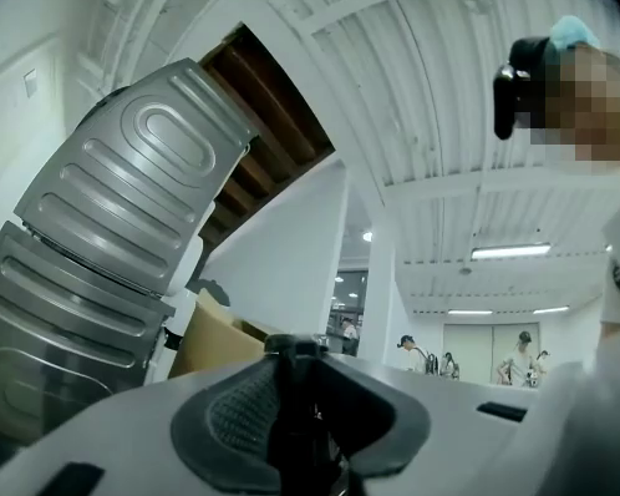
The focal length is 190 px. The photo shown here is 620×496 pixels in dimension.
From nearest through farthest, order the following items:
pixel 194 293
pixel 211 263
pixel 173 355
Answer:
pixel 173 355 < pixel 194 293 < pixel 211 263

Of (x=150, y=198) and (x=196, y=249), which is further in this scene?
(x=196, y=249)

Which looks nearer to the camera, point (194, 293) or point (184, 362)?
point (184, 362)

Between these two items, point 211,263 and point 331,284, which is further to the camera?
point 211,263

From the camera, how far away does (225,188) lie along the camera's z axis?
1588 mm

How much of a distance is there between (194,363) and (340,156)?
173.8 cm

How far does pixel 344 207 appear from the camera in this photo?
148.0cm

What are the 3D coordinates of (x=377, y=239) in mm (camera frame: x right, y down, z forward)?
(772, -99, 2098)

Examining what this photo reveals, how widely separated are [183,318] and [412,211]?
259.5 cm

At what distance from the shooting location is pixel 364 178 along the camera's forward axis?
1.732m

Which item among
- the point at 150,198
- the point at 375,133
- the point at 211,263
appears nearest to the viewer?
the point at 150,198

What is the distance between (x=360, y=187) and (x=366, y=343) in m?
1.498

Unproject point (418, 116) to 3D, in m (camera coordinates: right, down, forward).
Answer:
(0.911, -1.103, 1.308)

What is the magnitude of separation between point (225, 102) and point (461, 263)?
378.3cm

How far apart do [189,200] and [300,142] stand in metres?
1.324

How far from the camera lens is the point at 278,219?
70.76 inches

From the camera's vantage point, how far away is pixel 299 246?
1451 millimetres

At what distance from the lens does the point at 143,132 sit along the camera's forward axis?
15.56 inches

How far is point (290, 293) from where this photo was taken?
1249 millimetres

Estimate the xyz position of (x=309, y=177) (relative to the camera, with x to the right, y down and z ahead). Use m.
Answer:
(-0.001, -0.720, 1.880)

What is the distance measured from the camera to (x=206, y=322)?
0.590 metres

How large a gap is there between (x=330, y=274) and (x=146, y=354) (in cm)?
101.9

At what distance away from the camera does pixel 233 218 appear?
1880mm
